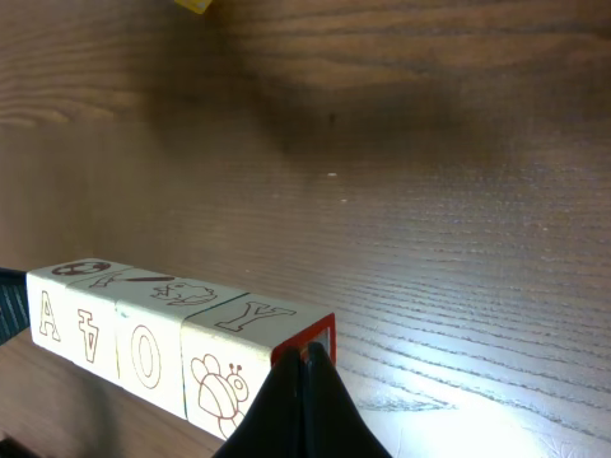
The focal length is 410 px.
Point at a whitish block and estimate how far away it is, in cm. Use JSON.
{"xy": [236, 336], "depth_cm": 10.2}
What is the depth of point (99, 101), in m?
0.370
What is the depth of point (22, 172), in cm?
45.2
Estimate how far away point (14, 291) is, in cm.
16.1
